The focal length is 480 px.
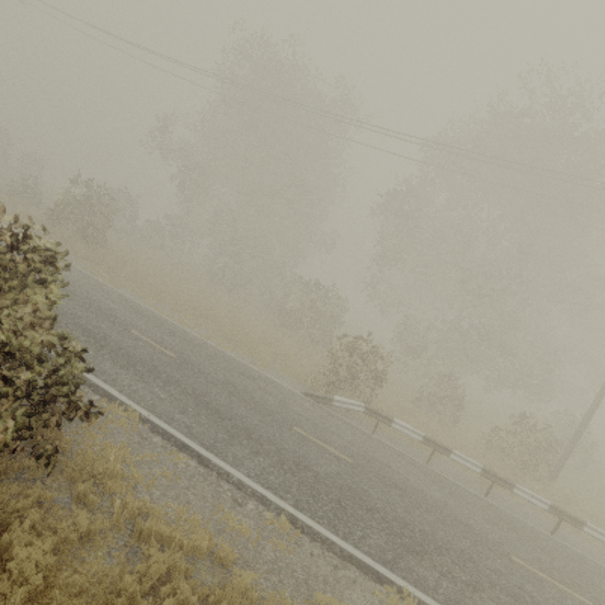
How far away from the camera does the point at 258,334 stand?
2273 cm

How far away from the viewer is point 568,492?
1851 centimetres

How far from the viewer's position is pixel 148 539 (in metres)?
6.55

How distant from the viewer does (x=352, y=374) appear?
17537 mm

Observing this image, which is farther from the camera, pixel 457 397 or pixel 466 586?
pixel 457 397

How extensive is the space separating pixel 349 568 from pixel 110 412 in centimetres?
551

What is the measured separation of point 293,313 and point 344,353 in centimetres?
907

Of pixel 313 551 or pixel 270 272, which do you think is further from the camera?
pixel 270 272

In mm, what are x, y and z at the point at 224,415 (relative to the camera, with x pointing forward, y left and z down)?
(11487, 1939, 2778)

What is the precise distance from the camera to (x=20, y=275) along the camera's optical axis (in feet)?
20.4

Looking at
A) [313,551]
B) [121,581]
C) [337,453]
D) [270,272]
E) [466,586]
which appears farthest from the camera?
[270,272]

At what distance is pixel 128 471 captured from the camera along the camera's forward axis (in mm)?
7996

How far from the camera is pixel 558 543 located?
13.6m

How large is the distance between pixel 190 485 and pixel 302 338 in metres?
19.1

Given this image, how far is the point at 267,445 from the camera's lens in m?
11.0

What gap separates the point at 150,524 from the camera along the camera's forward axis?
21.3 feet

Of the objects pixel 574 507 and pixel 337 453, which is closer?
pixel 337 453

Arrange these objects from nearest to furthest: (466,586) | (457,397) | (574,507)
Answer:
(466,586), (574,507), (457,397)

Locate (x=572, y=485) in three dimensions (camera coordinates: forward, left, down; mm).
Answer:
(21110, -11486, 7895)

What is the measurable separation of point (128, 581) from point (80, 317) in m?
9.62

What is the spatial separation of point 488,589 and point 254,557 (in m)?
4.95
